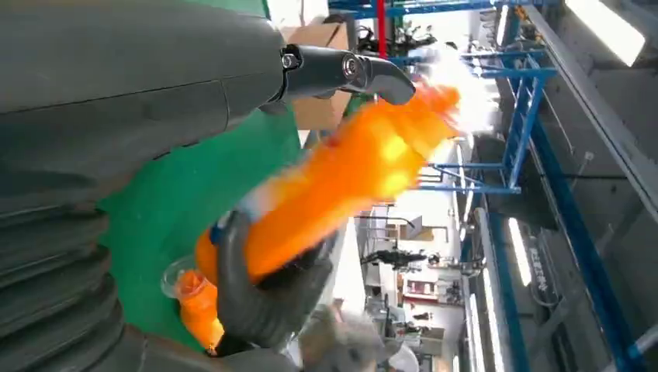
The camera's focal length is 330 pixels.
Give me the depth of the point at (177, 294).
Approximately 42.4 cm.
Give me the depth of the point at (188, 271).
Approximately 45.0 cm.
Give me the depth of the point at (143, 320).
Approximately 38.7 cm.
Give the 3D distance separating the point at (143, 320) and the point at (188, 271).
About 8.0 cm, straight-line.
